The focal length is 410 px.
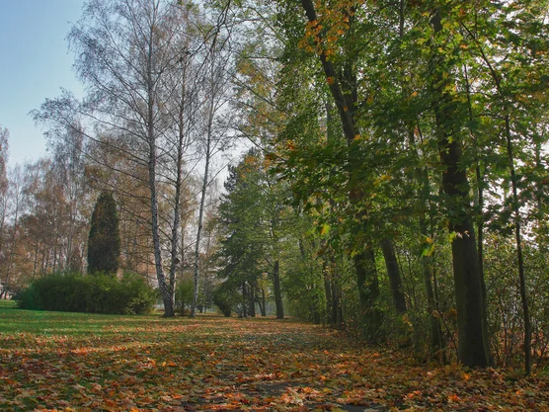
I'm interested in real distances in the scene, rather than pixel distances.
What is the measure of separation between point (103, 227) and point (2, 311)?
10.7 m

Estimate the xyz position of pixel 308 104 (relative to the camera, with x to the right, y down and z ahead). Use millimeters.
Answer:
(831, -2490, 10151)

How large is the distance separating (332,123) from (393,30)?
2637mm

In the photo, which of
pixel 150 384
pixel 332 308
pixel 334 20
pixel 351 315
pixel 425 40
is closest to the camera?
pixel 150 384

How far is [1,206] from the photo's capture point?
36.5 meters

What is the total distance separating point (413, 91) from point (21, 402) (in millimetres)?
5771

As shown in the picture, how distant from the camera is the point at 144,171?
23439 mm

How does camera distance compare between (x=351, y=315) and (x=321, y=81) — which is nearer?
(x=321, y=81)

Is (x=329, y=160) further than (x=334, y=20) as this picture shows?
No

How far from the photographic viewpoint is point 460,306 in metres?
5.93

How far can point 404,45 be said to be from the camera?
560 centimetres

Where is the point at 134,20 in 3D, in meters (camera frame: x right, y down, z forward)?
(-5.99, -7.96, 17.62)

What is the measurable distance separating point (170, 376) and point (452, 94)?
494 cm

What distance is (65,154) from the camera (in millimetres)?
19870

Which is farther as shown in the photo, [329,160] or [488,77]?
[488,77]

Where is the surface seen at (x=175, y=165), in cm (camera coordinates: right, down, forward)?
(-485, -198, 2013)

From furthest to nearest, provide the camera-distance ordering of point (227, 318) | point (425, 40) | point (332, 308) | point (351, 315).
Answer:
point (227, 318)
point (332, 308)
point (351, 315)
point (425, 40)

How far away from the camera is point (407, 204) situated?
488 cm

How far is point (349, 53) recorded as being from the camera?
7363 mm

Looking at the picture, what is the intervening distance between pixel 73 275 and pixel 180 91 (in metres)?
10.4

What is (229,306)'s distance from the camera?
30.1 m

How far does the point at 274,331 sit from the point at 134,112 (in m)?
11.2

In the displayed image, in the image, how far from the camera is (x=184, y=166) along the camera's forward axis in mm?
20946
